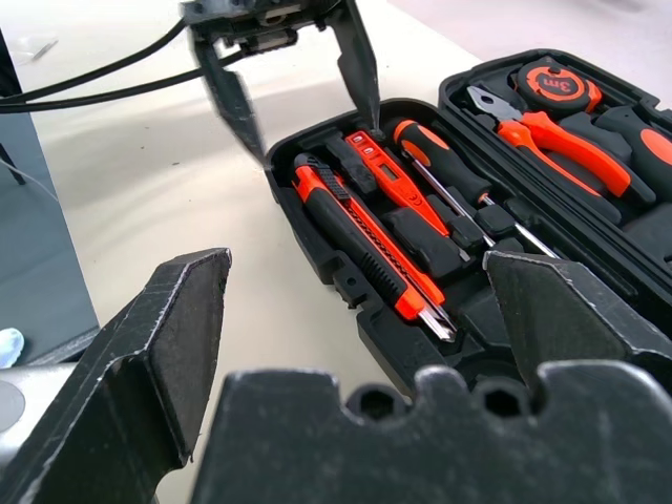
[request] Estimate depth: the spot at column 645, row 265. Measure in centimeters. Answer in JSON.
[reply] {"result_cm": 22.4}
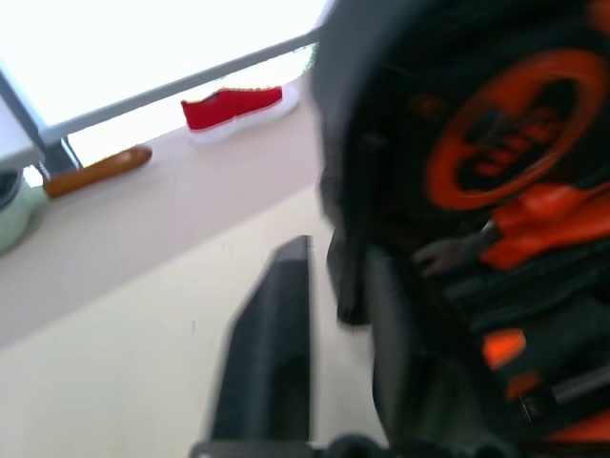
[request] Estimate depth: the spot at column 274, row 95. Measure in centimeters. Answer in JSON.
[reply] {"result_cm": 53.2}
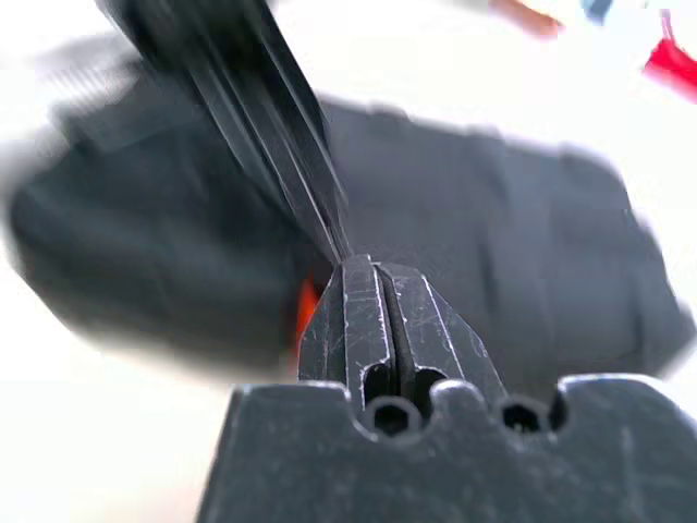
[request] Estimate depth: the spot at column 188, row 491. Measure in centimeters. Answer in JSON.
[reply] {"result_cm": 14.6}
